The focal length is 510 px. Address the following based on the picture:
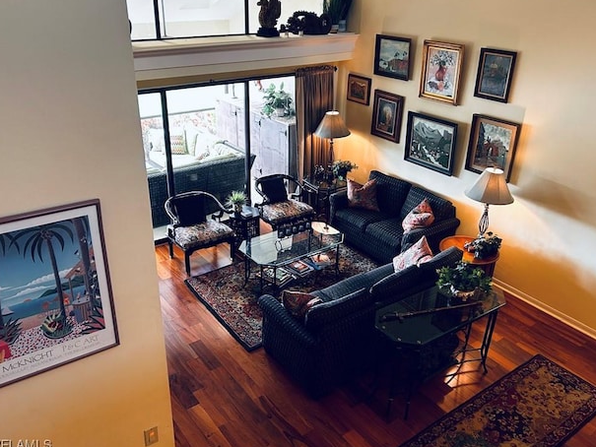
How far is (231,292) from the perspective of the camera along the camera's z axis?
6.13 m

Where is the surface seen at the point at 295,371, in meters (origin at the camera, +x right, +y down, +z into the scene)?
(-0.03, 1.37, 4.76)

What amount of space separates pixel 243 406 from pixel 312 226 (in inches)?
106

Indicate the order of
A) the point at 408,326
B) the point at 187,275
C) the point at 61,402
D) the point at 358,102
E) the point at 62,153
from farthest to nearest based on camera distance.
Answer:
1. the point at 358,102
2. the point at 187,275
3. the point at 408,326
4. the point at 61,402
5. the point at 62,153

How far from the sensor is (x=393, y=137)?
7.28 meters

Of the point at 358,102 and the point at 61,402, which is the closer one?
the point at 61,402

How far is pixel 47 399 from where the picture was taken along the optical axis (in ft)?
9.48

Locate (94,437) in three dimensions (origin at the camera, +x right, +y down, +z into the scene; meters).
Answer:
(-1.27, 1.33, 3.18)

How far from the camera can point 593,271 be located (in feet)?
17.6

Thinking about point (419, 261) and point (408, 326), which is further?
point (419, 261)

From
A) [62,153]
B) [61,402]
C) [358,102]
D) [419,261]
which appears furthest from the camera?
[358,102]

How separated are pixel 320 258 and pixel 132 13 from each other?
3580mm

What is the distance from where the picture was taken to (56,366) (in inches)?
111

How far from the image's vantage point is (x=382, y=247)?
6.67 m

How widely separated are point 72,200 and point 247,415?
8.92 ft

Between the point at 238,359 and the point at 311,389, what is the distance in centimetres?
89

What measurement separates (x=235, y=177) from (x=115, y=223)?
4846 mm

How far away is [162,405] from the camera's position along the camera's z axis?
339 centimetres

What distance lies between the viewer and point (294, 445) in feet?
13.8

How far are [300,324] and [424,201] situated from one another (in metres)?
2.80

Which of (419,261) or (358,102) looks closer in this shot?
(419,261)

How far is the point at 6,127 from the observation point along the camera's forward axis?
2272 mm

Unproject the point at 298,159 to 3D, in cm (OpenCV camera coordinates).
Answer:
(0, -97, 785)
